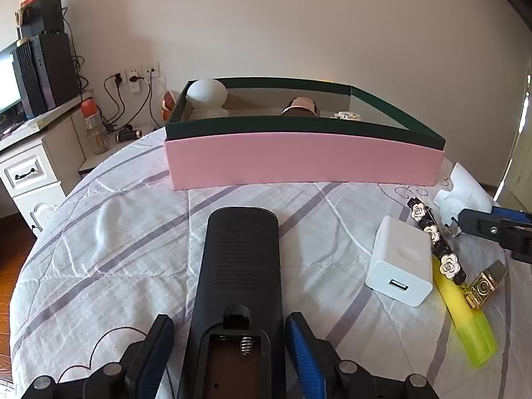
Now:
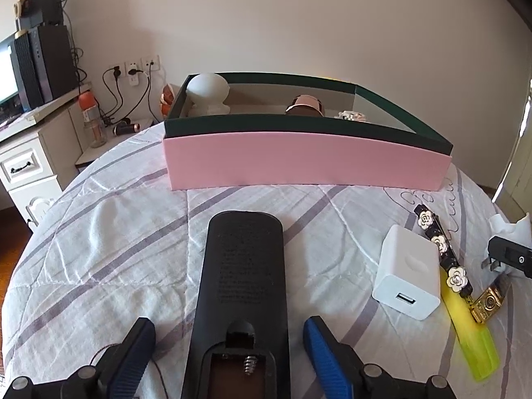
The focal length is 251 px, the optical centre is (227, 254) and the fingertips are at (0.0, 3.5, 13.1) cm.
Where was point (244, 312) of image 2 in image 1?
[240, 297]
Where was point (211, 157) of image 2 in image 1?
[211, 158]
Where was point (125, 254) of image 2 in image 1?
[129, 248]
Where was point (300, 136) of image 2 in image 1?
[296, 136]
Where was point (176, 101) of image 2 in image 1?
[176, 107]
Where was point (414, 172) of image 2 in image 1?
[408, 168]
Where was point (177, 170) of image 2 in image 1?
[178, 171]
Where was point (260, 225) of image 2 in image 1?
[256, 220]
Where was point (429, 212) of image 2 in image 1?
[421, 205]
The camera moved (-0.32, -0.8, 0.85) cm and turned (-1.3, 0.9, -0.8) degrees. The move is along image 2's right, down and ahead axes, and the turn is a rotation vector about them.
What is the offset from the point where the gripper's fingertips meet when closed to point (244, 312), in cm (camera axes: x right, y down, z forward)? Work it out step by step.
In image 1: (240, 297)
Lens distortion: small
With the camera's turn undone = (240, 297) rotated by (1.3, -0.9, 0.8) degrees = (235, 291)
Shift in y = 291 - 312 = -21 px
Pixels from centre = 291 - 254 = 37 px
Depth = (focal length * move down - pixels from centre * move ahead) / shift = (251 * (-0.8) - 37 * 0.85) / (-21) = (-200.8 - 31.45) / (-21) = -232.25 / (-21) = 11.1 cm
Right of the camera = (x - centre x) * depth / focal length = (244 - 227) * 11.1 / 251 = 0.8 cm
Down from the camera = (y - centre y) * depth / focal length = (312 - 254) * 11.1 / 251 = 2.6 cm
Offset = (right, down, depth) - fingertips = (0.8, 2.6, 11.1) - (0.0, 3.5, 13.1) = (0.8, -0.9, -2.0) cm
Would closing now pinch that exact spot? maybe
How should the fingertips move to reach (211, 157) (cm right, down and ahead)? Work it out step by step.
In image 1: (211, 158)
Lens distortion: small
With the camera's turn undone = (211, 158) rotated by (1.3, -0.9, 0.8) degrees = (208, 151)
Shift in y = 151 - 157 = -6 px, too small to triangulate
Depth: about 17.5 cm
Right of the camera: about -1.1 cm
Down from the camera: about -7.2 cm
Offset = (right, down, depth) - fingertips = (-1.1, -7.2, 17.5) - (0.0, 3.5, 13.1) = (-1.1, -10.7, 4.4) cm
Would closing now pinch that exact spot? no
